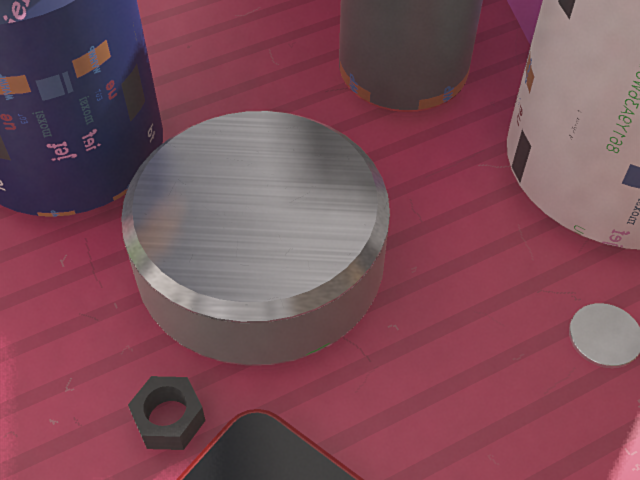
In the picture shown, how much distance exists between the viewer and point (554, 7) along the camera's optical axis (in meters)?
0.26

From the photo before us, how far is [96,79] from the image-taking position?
26.4 cm

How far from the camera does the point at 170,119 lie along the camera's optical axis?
1.109 feet

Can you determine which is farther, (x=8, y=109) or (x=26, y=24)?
(x=8, y=109)

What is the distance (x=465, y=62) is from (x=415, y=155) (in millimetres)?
41

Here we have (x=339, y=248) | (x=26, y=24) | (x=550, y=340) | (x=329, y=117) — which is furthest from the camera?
(x=329, y=117)

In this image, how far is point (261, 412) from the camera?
0.26m

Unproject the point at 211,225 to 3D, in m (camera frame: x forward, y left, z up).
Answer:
(0.263, 0.033, 0.004)

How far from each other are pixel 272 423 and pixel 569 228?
4.94 inches

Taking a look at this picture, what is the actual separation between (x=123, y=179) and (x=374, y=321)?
0.10 metres

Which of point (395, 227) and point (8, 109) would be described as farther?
point (395, 227)

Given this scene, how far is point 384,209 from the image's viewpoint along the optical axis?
10.63 inches

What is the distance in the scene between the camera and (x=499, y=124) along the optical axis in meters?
0.34

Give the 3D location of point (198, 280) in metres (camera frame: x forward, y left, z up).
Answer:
(0.251, 0.036, -0.012)

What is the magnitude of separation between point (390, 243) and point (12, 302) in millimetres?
131

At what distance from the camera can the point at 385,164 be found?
1.065ft

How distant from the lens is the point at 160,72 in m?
0.35
